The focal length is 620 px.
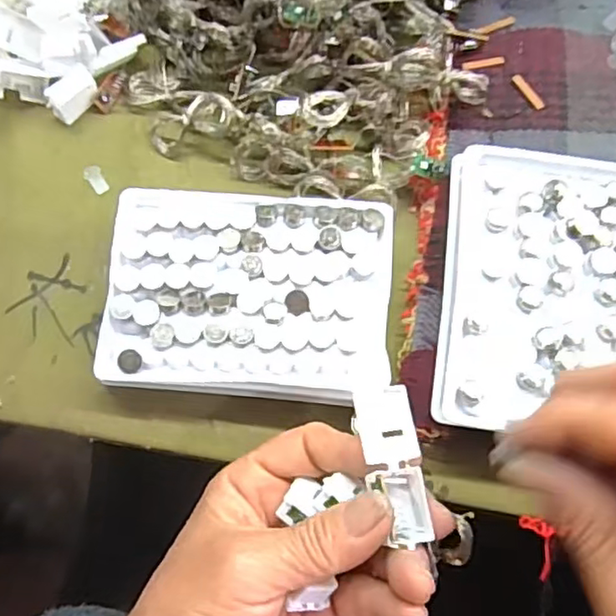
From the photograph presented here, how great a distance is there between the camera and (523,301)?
0.275m

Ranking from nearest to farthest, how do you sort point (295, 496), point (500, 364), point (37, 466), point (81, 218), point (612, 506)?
point (612, 506), point (295, 496), point (500, 364), point (81, 218), point (37, 466)

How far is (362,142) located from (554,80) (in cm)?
10.0

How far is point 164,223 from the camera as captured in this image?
0.945ft

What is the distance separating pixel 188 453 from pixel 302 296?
0.089 meters

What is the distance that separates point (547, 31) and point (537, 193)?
0.108 m

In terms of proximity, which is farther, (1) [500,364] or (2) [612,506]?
(1) [500,364]

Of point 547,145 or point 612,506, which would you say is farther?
point 547,145

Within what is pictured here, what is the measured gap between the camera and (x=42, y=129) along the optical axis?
0.330 meters

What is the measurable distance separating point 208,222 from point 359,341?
0.295 feet

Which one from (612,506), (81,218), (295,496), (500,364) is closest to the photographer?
(612,506)

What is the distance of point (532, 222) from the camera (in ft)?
0.940

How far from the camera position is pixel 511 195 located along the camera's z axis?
0.292 m

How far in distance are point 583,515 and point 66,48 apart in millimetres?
311

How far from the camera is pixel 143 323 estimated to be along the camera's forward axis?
0.273 metres

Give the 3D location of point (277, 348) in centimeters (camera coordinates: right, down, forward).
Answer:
(-1.3, 1.8, 26.8)

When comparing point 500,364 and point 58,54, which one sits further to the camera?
point 58,54

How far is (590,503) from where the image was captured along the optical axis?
0.601ft

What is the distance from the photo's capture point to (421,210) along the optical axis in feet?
1.039

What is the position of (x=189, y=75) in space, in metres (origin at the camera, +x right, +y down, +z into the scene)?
(-0.065, -0.127, 0.340)

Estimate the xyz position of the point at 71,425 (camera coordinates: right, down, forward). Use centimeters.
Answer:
(-11.0, 5.5, 27.7)

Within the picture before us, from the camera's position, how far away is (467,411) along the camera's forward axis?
0.257m

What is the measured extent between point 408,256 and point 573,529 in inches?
6.50
